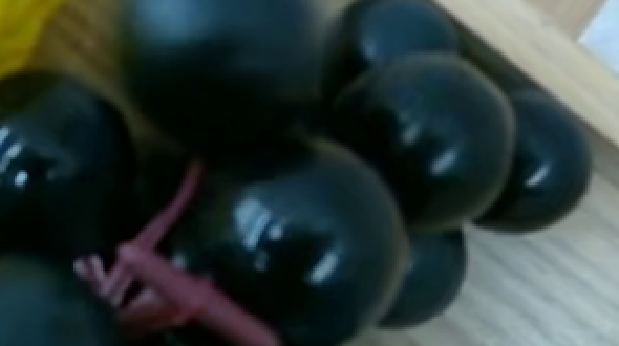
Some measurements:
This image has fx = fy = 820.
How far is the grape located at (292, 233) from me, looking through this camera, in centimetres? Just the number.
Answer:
7.8
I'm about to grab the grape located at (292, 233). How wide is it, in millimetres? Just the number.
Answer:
23
